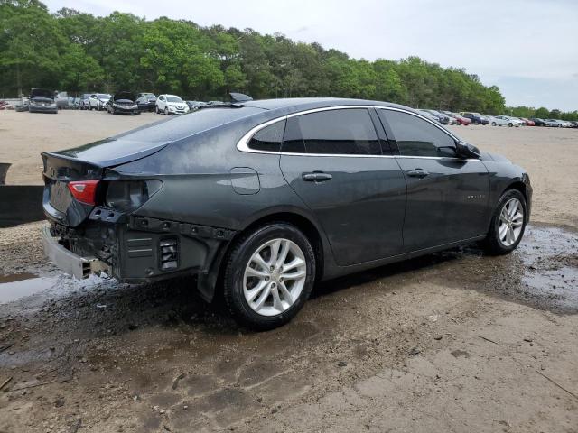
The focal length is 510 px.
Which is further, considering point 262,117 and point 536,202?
point 536,202

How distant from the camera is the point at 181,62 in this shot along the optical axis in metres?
71.9

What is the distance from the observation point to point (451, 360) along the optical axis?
10.9ft

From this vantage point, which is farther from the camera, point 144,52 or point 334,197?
point 144,52

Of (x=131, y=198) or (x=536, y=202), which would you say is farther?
(x=536, y=202)

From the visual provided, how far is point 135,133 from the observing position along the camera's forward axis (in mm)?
3988

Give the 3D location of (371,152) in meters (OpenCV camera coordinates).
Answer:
(0.70, -0.54, 4.27)

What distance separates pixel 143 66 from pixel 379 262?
73419 millimetres

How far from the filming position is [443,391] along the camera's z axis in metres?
2.97

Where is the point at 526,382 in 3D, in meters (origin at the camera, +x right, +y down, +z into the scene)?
(1.44, 1.01, 3.07)

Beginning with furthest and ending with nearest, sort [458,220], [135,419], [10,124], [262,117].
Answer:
1. [10,124]
2. [458,220]
3. [262,117]
4. [135,419]

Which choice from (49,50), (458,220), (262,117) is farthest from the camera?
(49,50)

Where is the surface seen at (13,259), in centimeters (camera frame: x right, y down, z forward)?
(-285, 44, 523)

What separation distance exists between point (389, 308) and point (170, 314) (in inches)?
70.0

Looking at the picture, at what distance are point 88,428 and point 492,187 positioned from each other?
4.40 metres

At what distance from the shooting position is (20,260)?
5207 millimetres

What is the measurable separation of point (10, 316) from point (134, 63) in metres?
75.8

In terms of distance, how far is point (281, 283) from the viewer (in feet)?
12.1

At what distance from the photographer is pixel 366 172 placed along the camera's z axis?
4.12m

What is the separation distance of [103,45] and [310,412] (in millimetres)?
84064

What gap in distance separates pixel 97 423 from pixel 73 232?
1.34m

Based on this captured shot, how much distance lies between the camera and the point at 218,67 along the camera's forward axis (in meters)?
76.1

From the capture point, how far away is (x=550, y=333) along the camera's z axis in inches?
149
